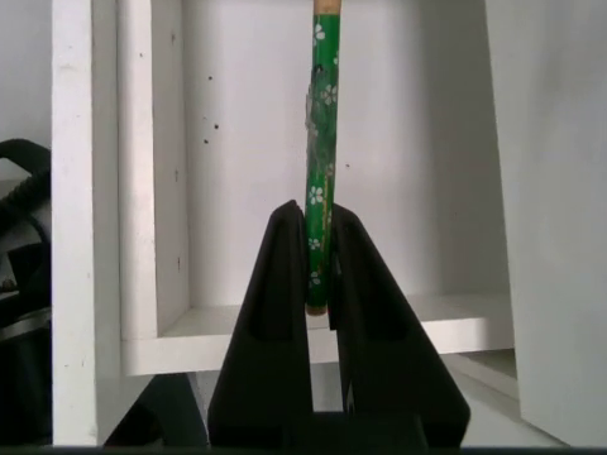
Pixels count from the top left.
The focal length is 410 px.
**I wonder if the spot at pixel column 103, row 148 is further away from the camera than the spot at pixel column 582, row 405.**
yes

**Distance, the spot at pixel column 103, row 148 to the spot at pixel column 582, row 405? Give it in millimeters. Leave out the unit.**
221

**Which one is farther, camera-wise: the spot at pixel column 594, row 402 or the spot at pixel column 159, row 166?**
spot at pixel column 159, row 166

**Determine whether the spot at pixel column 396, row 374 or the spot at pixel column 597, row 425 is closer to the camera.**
spot at pixel column 396, row 374

